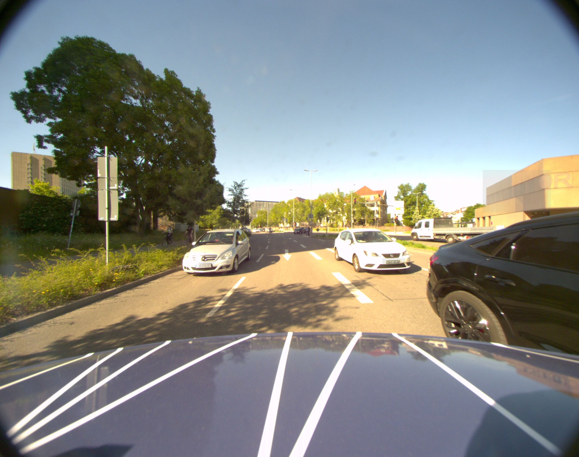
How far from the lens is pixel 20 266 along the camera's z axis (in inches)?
323

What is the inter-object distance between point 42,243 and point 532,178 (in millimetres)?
38756

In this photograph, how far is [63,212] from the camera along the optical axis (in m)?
20.7

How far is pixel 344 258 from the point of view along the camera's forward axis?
7.81 metres

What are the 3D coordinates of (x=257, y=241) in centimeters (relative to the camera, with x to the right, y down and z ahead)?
(-409, 134, 2495)

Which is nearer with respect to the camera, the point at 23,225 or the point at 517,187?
the point at 23,225

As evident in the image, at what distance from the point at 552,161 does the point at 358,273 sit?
26375 millimetres

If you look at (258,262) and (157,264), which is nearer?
(157,264)

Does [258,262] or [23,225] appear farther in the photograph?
[23,225]

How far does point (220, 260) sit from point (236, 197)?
58.5ft

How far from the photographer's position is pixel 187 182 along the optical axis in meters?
11.5

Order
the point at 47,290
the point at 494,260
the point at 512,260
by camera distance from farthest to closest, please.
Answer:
the point at 47,290
the point at 494,260
the point at 512,260

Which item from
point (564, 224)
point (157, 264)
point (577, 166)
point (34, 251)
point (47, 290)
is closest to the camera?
point (47, 290)

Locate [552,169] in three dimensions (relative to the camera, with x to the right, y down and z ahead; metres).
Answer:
(24.19, -5.70, 18.76)

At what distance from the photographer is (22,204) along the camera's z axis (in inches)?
754

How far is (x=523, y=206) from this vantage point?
22101 millimetres

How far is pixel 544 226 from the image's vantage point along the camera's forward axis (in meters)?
21.5

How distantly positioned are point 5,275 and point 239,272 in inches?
310

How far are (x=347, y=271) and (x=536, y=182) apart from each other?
26173 mm

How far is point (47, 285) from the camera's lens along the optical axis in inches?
185

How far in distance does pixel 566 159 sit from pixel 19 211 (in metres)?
50.2

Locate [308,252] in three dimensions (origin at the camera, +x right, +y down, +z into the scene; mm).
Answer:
(1184, 1464, 13660)

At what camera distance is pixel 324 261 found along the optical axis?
32.8 ft
